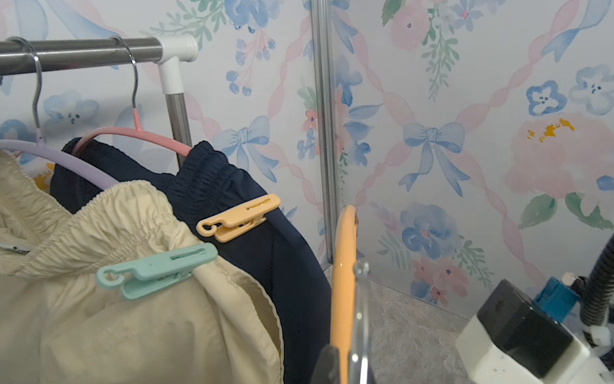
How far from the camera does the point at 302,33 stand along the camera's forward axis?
0.794 metres

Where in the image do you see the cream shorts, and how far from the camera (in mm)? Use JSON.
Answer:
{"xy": [117, 359], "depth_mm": 291}

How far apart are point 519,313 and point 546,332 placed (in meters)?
0.014

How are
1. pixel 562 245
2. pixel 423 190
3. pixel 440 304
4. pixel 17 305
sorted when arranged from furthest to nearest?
pixel 440 304 > pixel 423 190 > pixel 562 245 > pixel 17 305

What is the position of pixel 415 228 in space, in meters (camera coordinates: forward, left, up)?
(0.835, -0.270, -0.082)

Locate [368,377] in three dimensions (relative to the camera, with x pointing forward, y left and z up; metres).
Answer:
(0.081, -0.015, -0.039)

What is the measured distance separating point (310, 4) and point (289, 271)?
0.675 m

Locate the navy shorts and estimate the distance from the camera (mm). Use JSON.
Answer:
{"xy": [282, 268], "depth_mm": 317}

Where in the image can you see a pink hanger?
(136,132)

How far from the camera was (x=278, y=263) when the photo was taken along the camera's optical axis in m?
0.318

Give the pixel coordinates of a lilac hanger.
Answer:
[76,169]

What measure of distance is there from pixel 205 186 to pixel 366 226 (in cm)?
67.6

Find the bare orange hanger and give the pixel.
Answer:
[344,257]

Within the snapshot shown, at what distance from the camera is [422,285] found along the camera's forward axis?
2.877 feet

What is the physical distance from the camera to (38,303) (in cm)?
35.3

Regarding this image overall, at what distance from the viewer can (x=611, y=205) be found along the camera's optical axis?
545 mm

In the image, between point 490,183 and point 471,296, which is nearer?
point 490,183

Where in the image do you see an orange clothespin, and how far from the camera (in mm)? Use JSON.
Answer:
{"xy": [237, 215], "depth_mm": 278}

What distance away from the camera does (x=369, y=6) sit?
728mm

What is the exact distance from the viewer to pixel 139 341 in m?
0.287

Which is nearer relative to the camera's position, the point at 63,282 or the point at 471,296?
the point at 63,282

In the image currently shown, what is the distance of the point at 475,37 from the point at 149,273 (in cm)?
64.2

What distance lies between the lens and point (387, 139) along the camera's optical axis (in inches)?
31.78
